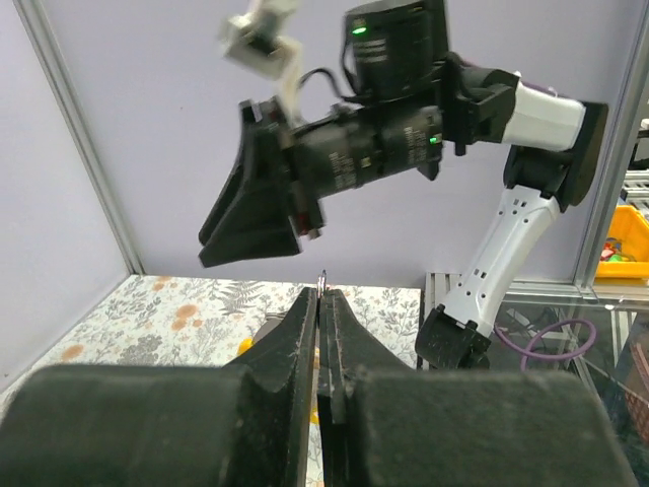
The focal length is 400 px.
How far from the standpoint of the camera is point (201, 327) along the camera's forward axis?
77.9 cm

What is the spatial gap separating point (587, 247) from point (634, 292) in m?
0.129

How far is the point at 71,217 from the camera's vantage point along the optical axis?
2.759ft

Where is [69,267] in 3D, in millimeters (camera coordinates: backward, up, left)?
(-839, -39, 554)

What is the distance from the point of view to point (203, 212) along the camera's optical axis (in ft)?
2.939

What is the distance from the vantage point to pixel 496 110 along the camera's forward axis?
0.301 meters

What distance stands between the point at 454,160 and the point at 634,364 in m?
0.433

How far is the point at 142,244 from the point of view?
3.231 feet

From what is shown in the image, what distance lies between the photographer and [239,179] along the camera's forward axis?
30.8cm

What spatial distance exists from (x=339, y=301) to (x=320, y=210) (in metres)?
0.170

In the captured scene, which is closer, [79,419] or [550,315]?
[79,419]

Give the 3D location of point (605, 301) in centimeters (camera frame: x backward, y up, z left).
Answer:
(-72.1, -9.8, -51.7)

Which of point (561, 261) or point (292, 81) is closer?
point (292, 81)

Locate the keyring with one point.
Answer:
[321, 276]

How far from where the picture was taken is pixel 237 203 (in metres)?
0.278

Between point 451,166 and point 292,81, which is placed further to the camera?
point 451,166

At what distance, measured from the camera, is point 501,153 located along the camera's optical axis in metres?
0.694

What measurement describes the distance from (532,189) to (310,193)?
34.0 cm
